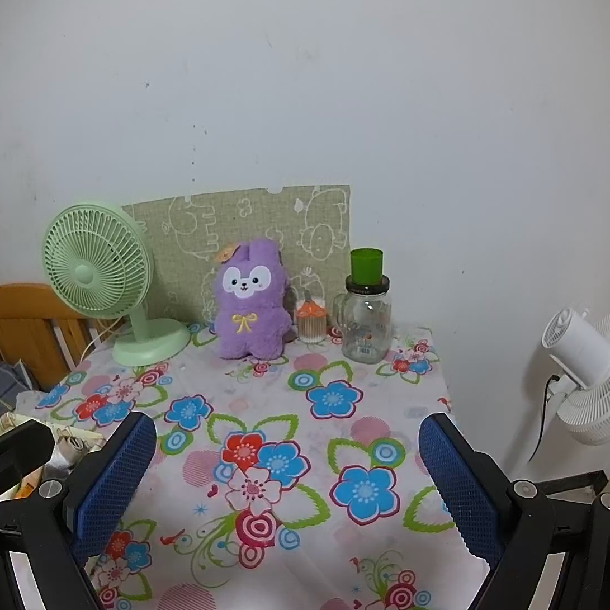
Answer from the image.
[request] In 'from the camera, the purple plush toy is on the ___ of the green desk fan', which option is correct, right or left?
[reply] right
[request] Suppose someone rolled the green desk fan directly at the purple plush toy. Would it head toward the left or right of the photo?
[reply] right
